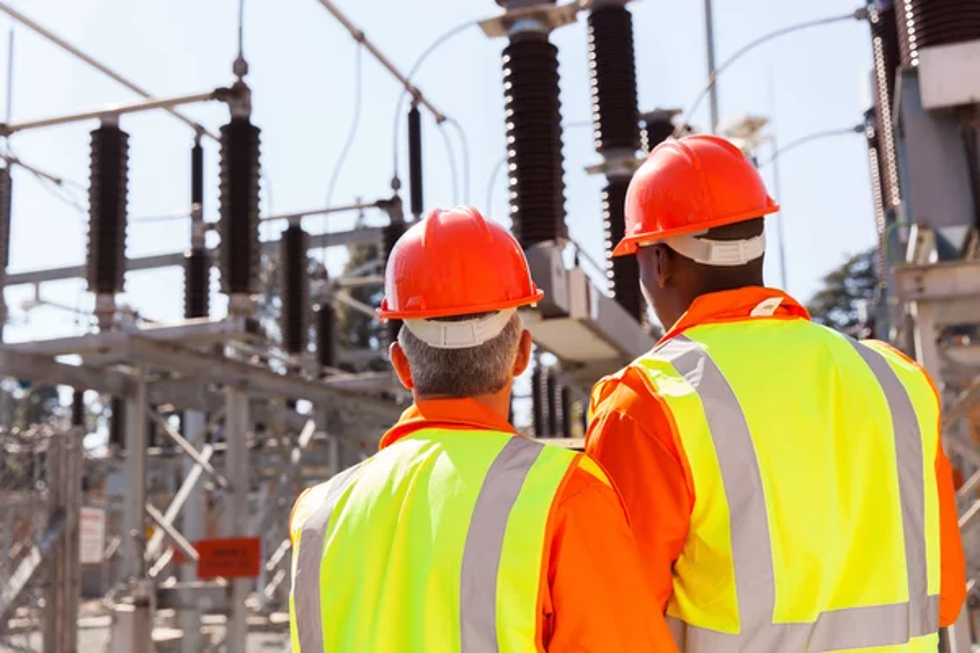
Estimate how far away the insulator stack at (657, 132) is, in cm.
725.8
